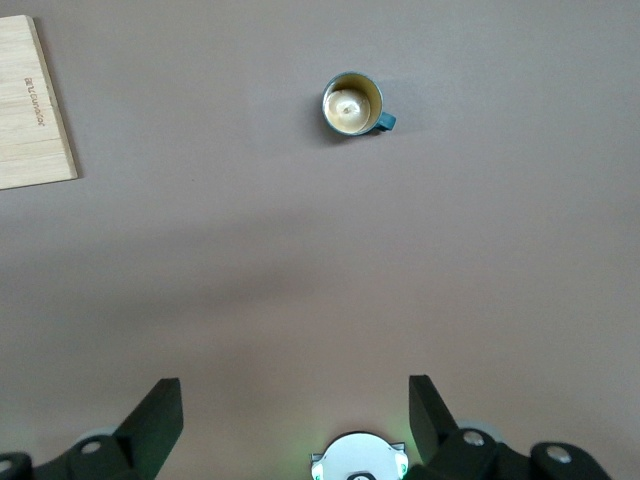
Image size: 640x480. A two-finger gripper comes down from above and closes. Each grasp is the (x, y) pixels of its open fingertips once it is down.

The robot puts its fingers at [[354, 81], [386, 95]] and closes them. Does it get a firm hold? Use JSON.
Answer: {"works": false, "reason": "finger_hits_object"}

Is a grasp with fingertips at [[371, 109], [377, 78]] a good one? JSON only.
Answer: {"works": false, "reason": "slips"}

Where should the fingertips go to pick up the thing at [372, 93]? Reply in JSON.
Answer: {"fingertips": [[343, 70], [383, 120]]}

